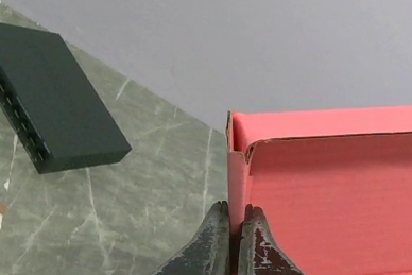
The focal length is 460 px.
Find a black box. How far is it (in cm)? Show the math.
Pixel: (43, 94)
Edge pixels: (4, 23), (89, 166)
Apparent size = sqrt((89 - 4)^2 + (166 - 23)^2) = 166 px
Actual size: about 16.2 cm
Depth = focal length * actual size / apparent size = 460 * 16.2 / 166 = 44.9 cm
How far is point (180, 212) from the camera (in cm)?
51.3
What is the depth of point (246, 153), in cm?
12.4
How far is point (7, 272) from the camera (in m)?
0.321
